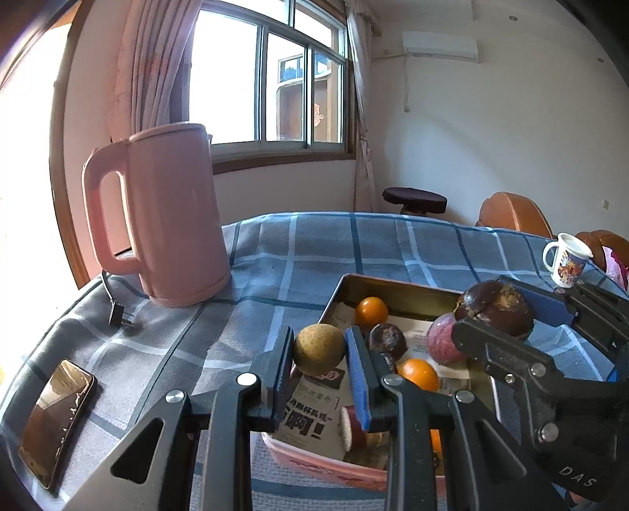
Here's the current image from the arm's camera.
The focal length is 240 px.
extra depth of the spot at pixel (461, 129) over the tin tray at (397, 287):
1544 millimetres.
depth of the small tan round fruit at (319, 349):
105 millimetres.
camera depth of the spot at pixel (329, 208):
2098 millimetres.
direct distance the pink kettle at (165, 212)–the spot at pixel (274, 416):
263 millimetres.
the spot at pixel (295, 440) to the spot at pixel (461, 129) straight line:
2709 millimetres.
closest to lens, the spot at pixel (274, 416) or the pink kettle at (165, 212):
The spot at pixel (274, 416).
